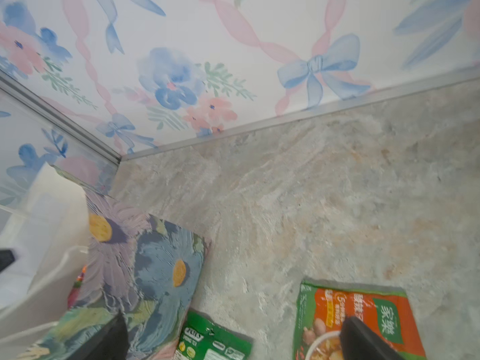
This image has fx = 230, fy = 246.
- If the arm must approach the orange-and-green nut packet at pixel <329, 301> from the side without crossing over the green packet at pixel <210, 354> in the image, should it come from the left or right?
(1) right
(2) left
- (1) right
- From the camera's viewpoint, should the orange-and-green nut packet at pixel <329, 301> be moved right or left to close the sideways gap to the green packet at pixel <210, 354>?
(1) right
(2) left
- (2) left
